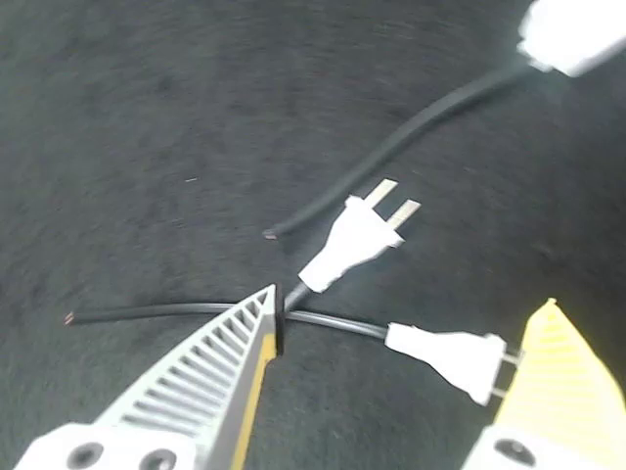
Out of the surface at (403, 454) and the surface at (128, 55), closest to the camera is the surface at (403, 454).
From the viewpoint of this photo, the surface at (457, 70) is 19 cm away.
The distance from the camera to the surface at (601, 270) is 16 cm.
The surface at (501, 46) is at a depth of 18 cm.
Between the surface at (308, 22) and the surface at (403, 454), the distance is 18 cm.
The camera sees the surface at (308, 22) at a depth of 20 cm.
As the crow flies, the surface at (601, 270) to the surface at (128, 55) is 22 cm.
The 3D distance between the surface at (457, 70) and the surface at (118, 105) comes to 15 cm.
